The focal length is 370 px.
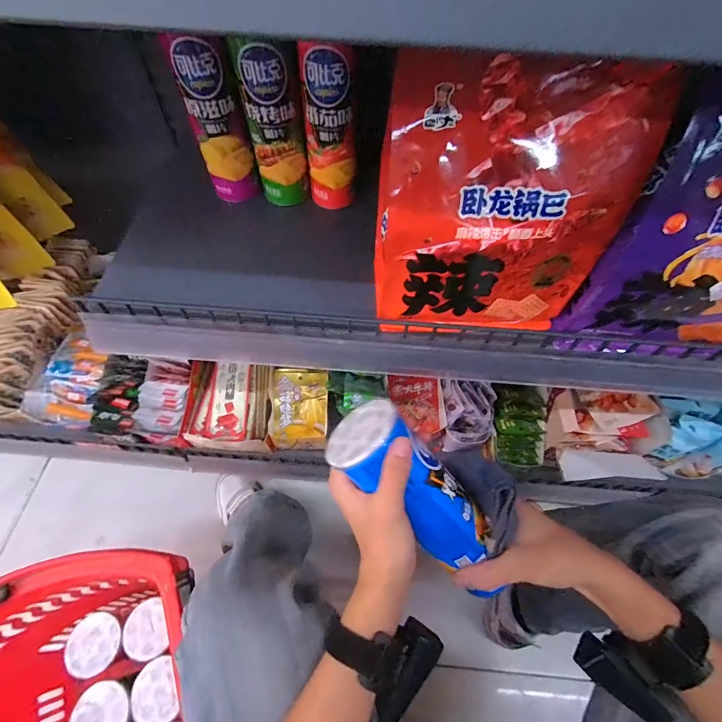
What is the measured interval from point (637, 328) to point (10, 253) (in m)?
0.789

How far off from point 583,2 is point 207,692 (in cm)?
51.3

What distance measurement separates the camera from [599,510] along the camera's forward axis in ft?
1.747

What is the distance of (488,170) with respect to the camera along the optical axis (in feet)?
0.947

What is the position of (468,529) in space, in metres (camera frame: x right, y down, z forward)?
(0.093, 0.145, 0.320)

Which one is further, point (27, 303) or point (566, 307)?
point (27, 303)

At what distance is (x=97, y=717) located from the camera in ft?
1.473

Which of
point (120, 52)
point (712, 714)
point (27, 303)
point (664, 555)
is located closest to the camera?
point (712, 714)

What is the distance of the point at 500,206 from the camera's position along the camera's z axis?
0.302 metres

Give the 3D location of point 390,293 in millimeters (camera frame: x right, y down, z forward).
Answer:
(30, -69, 379)

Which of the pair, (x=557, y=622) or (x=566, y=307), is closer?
(x=566, y=307)

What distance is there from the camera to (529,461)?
0.646 metres

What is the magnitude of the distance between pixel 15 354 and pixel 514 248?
812mm

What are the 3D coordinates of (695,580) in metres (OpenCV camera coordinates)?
(0.312, 0.204, 0.346)

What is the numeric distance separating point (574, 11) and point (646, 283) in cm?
21.9

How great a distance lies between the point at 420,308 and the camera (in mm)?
389

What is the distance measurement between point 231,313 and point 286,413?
315 millimetres

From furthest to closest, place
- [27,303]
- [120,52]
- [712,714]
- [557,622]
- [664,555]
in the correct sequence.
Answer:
[27,303] > [557,622] > [120,52] > [664,555] > [712,714]

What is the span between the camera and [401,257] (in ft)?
1.100

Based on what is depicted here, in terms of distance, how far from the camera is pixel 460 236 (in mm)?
315

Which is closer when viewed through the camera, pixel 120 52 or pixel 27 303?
pixel 120 52

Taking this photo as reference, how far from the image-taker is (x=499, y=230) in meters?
0.312

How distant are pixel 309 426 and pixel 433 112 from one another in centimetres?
52.9
